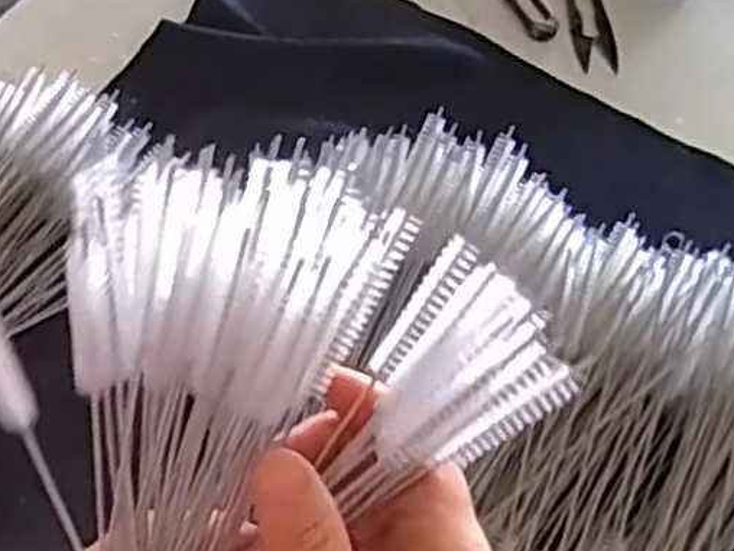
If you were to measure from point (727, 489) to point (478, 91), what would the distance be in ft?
0.867

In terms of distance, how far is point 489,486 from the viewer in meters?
0.480

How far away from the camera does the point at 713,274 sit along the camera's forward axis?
52.6cm

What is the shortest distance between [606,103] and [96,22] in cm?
32.7

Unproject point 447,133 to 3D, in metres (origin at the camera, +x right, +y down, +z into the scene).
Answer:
(0.042, -0.076, 0.540)

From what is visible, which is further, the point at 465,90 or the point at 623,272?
the point at 465,90

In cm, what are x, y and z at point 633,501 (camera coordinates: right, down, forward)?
(12.2, 10.4, 48.4)

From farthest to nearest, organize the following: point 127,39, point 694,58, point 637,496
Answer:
point 694,58, point 127,39, point 637,496

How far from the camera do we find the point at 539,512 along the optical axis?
1.555 feet

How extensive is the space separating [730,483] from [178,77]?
37.0 cm

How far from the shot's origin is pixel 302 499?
0.278 m

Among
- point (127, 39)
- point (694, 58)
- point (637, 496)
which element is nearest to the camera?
point (637, 496)

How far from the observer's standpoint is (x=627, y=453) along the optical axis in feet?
1.620

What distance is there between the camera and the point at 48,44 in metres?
0.587

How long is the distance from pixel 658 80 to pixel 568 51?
0.060m

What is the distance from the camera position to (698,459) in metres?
0.496

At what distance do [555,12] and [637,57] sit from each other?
0.200 ft

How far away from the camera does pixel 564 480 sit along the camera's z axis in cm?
48.3

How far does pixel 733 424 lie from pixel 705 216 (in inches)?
5.55

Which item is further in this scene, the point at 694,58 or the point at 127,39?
the point at 694,58

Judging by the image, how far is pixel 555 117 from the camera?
62.1 cm

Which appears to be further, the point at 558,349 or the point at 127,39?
the point at 127,39

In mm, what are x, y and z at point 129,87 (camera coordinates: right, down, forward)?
(-143, -113, 582)
